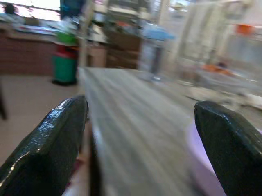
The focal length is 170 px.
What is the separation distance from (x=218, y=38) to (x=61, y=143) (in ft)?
3.087

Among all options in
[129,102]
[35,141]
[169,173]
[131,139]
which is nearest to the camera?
[35,141]

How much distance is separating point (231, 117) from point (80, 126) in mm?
72

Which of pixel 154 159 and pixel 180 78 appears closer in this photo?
pixel 154 159

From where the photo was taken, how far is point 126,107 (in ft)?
1.236

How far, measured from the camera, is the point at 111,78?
55.5 cm

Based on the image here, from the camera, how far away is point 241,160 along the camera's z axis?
6.1 centimetres

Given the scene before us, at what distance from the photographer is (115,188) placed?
189 millimetres

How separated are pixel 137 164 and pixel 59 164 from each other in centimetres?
17.8

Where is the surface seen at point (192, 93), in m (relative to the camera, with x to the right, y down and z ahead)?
(0.179, -0.006, 0.490)

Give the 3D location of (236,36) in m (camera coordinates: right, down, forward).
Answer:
(0.461, -0.259, 0.735)

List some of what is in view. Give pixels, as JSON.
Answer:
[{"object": "purple bowl", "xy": [198, 163]}]

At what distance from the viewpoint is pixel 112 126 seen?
302 mm

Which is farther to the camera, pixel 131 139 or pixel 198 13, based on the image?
pixel 198 13

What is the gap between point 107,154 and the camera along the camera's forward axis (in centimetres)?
23.6

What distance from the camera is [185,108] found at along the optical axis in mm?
417

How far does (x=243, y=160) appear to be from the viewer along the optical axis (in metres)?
0.061

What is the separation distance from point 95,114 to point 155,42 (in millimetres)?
333
